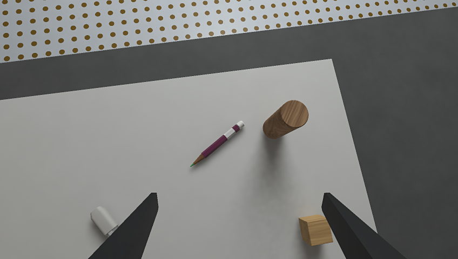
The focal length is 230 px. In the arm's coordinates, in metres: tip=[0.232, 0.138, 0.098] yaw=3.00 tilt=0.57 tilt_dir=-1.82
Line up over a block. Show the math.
Block: at (315, 230)
Where the gripper would land: (224, 186)
Gap right in the picture ≈ 0.105 m
Gap up in the picture ≈ -0.049 m
Picture right, in the arm's axes = (cos(yaw), sin(yaw)) = (cos(3.00), sin(3.00)) = (-0.990, 0.141)
Picture up, in the arm's axes = (-sin(yaw), cos(yaw)) = (-0.141, -0.990)
Move = gap right × picture right + gap up × picture up = 0.105 × (-0.990, 0.141) + (-0.049) × (-0.141, -0.990) = (-0.097, 0.063) m
Goal = tip + move = (0.232, 0.138) + (-0.097, 0.063) = (0.135, 0.201) m
Length of the move = √((-0.097)² + 0.063²) = 0.116 m
Lined up already (within 0.02 m)? 0.116 ≥ 0.02, so no
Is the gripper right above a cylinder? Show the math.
Cylinder: at (285, 119)
Where the gripper would land: (224, 186)
Gap right in the picture ≈ 0.057 m
Gap up in the picture ≈ 0.071 m
Picture right, in the arm's axes = (cos(yaw), sin(yaw)) = (cos(3.00), sin(3.00)) = (-0.990, 0.141)
Picture up, in the arm's axes = (-sin(yaw), cos(yaw)) = (-0.141, -0.990)
Move = gap right × picture right + gap up × picture up = 0.057 × (-0.990, 0.141) + 0.071 × (-0.141, -0.990) = (-0.066, -0.062) m
Goal = tip + move = (0.232, 0.138) + (-0.066, -0.062) = (0.166, 0.076) m
Length of the move = √((-0.066)² + (-0.062)²) = 0.091 m
Lined up (within 0.02 m)? 0.091 ≥ 0.02, so no
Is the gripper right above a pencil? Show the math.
Pencil: at (219, 142)
Where the gripper would land: (224, 186)
Gap right in the picture ≈ -0.008 m
Gap up in the picture ≈ 0.055 m
Picture right, in the arm's axes = (cos(yaw), sin(yaw)) = (cos(3.00), sin(3.00)) = (-0.990, 0.141)
Picture up, in the arm's axes = (-sin(yaw), cos(yaw)) = (-0.141, -0.990)
Move = gap right × picture right + gap up × picture up = -0.008 × (-0.990, 0.141) + 0.055 × (-0.141, -0.990) = (0.000, -0.056) m
Goal = tip + move = (0.232, 0.138) + (0.000, -0.056) = (0.232, 0.082) m
Length of the move = √(0.000² + (-0.056)²) = 0.056 m
Lined up (within 0.02 m)? 0.056 ≥ 0.02, so no
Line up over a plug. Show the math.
Plug: at (103, 220)
Where the gripper would land: (224, 186)
Gap right in the picture ≈ -0.139 m
Gap up in the picture ≈ -0.038 m
Picture right, in the arm's axes = (cos(yaw), sin(yaw)) = (cos(3.00), sin(3.00)) = (-0.990, 0.141)
Picture up, in the arm's axes = (-sin(yaw), cos(yaw)) = (-0.141, -0.990)
Move = gap right × picture right + gap up × picture up = -0.139 × (-0.990, 0.141) + (-0.038) × (-0.141, -0.990) = (0.143, 0.018) m
Goal = tip + move = (0.232, 0.138) + (0.143, 0.018) = (0.375, 0.156) m
Length of the move = √(0.143² + 0.018²) = 0.144 m
Lined up already (within 0.02 m)? 0.144 ≥ 0.02, so no
